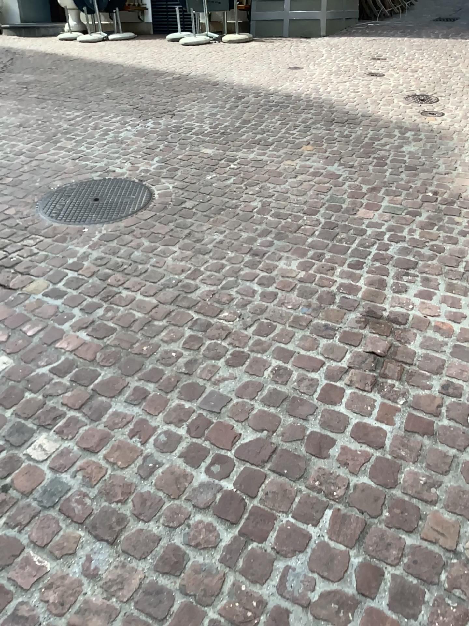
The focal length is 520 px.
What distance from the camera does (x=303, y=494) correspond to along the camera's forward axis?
1.53m

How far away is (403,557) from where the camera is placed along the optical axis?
4.51ft

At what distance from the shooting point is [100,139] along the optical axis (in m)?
4.28

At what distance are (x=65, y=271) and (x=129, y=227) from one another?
511mm

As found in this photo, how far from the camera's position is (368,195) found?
319 cm

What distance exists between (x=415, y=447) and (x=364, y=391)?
0.91 ft

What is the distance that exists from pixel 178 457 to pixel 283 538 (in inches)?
16.3

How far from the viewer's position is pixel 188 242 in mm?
2793

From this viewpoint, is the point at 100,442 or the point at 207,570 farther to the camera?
the point at 100,442

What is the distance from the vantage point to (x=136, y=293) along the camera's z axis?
2.41 m

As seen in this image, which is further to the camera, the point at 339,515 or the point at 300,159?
the point at 300,159

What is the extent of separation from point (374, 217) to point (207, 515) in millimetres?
2027

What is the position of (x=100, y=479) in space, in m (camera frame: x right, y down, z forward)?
(-0.41, 0.53, 1.60)

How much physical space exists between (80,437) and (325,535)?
0.83 meters

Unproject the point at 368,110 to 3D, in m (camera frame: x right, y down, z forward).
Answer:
(1.20, -1.74, 4.64)

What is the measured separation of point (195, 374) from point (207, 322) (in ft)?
1.02

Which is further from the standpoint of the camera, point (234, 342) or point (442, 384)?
point (234, 342)

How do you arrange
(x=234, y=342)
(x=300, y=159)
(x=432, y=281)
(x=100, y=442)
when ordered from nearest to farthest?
(x=100, y=442), (x=234, y=342), (x=432, y=281), (x=300, y=159)

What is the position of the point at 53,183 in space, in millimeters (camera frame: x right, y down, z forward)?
(-1219, -832, 3555)

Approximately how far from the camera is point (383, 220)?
293 cm

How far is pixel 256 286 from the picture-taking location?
2424 millimetres

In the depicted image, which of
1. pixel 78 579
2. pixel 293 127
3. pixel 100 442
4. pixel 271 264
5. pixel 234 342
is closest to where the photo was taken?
pixel 78 579

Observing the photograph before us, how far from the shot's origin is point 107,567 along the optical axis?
1.38 metres
